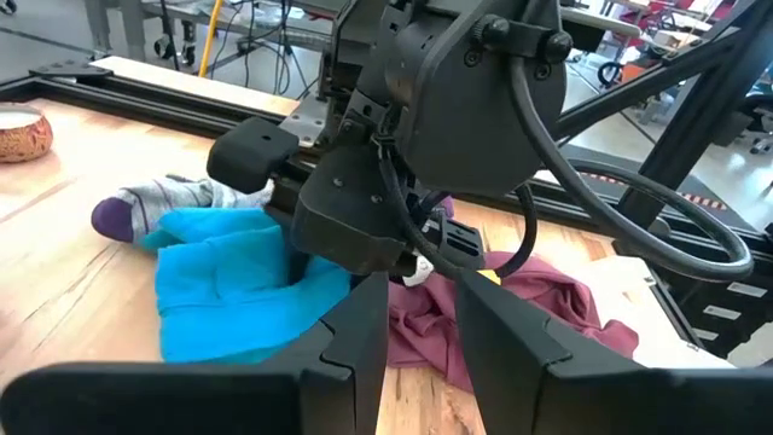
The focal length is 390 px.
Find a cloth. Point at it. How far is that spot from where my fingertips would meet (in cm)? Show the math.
Where the fingertips would meet: pixel (426, 289), depth: about 11.0 cm
Cloth: pixel (234, 313), depth: about 23.6 cm
Forward = object depth - fingertip depth = 23.6 - 11.0 = 12.6 cm
Right of the fingertips: about -10.4 cm
Down from the fingertips: about 3.7 cm
Total distance = sqrt(forward^2 + right^2 + down^2) = sqrt(12.6^2 + (-10.4)^2 + 3.7^2) = 16.8 cm
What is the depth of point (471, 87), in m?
0.138
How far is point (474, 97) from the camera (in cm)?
14.0
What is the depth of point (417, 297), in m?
0.295
